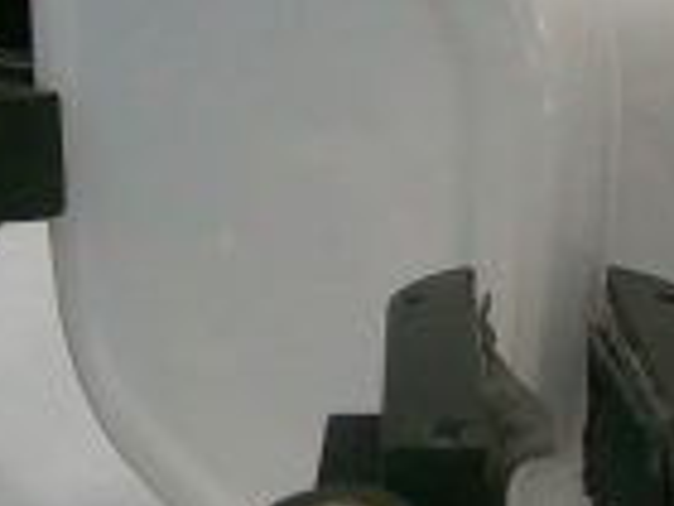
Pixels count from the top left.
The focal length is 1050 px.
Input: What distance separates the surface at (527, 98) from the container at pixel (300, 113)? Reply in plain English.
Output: That's roughly 5.8 cm.
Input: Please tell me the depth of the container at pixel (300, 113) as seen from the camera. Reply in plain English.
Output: Maybe 15.3 cm.
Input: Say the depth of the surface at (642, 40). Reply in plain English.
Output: Somewhere near 11.3 cm.
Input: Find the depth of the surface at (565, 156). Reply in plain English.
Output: Its depth is about 9.9 cm.
